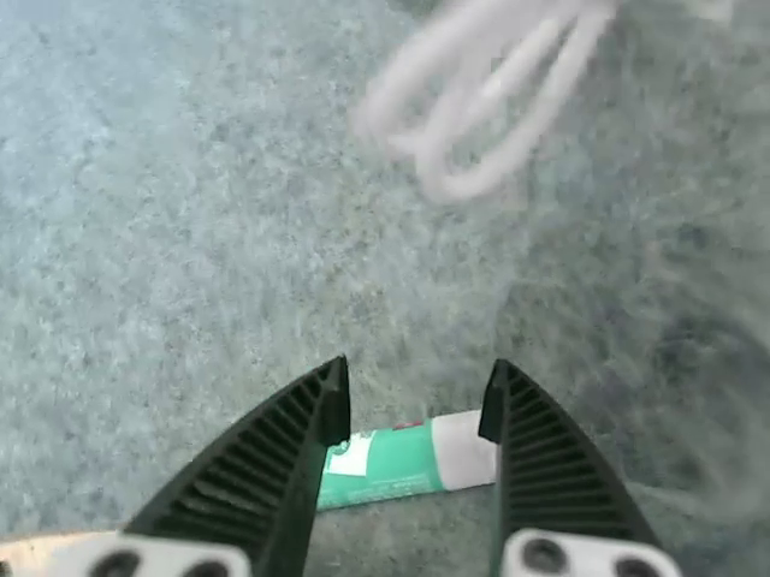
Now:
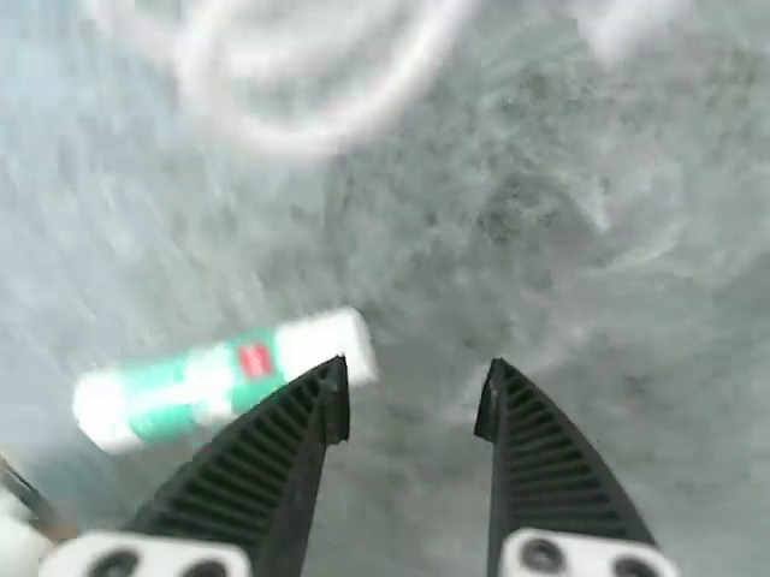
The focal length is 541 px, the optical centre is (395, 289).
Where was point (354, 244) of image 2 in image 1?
hidden
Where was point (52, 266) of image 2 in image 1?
[239, 383]
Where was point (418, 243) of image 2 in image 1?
[586, 375]
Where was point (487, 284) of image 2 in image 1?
[665, 421]
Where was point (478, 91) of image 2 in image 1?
[640, 239]
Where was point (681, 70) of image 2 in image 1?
out of view
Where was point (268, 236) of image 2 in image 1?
[436, 363]
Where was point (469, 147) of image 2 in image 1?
[635, 287]
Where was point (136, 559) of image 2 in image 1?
on the gripper
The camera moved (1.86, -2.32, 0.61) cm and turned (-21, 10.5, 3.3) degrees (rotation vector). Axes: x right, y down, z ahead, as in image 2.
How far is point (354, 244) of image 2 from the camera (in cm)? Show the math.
Match in image 1: hidden, so can't triangulate
Depth: about 15.8 cm
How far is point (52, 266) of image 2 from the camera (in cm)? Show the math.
Match in image 1: (239, 383)
Lens distortion: small
Corrected for the turn = (239, 383) rotated by (21, -10.5, -3.3) degrees = (123, 194)
Parallax in y = 194 - 266 = -72 px
Pixels from centre = 194 - 289 = -95 px
Depth = (focal length * move down - pixels from centre * move ahead) / parallax = (541 * (-2.32) - (-95) * 0.61) / (-72) = (-1255.12 - (-57.95)) / (-72) = -1197.17 / (-72) = 16.6 cm
